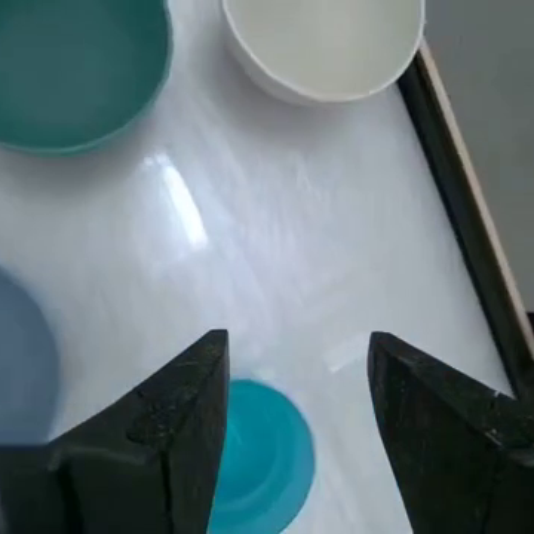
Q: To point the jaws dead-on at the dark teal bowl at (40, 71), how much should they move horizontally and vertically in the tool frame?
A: 16.1 cm to the left, then 6.8 cm up
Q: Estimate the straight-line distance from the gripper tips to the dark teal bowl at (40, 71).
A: 31.7 cm
